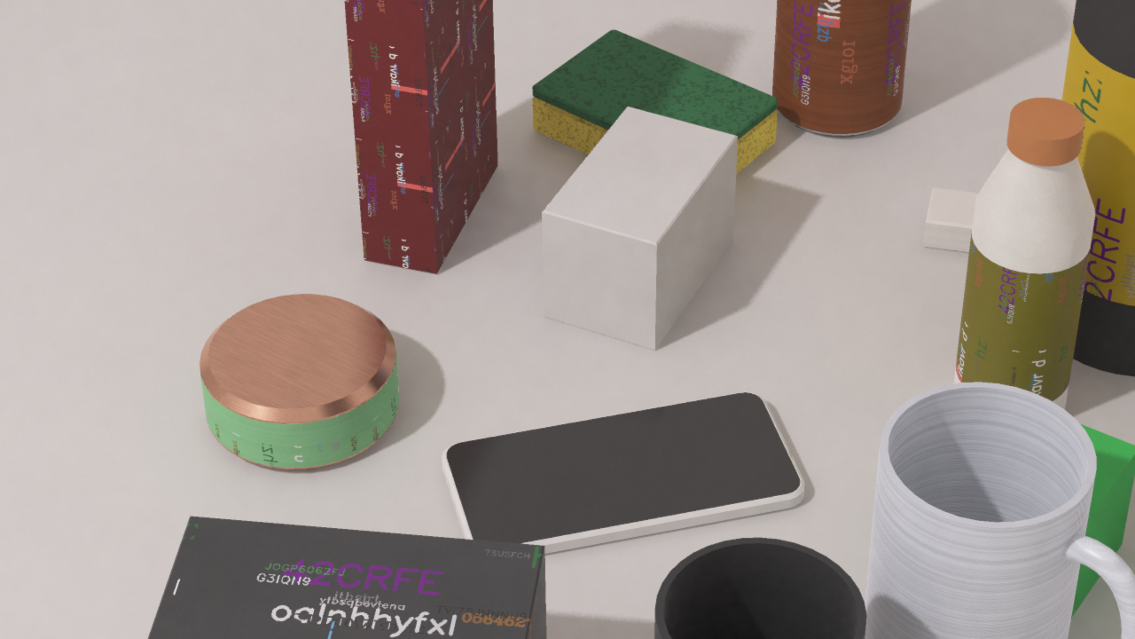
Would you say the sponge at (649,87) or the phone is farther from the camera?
The sponge
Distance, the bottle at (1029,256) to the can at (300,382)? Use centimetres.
31.0 centimeters
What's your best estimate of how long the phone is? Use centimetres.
14.6 centimeters
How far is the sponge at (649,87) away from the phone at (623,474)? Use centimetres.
26.2 centimeters
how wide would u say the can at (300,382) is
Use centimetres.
8.3 centimeters
